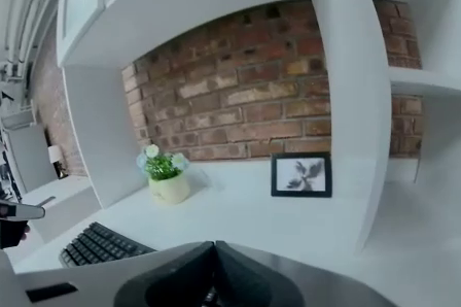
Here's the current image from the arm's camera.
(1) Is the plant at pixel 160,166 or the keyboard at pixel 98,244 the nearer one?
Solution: The keyboard
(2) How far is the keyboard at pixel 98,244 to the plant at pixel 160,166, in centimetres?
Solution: About 24.4cm
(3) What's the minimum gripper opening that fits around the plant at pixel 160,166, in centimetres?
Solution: About 8.3cm
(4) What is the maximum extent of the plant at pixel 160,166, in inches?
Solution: About 5.1in
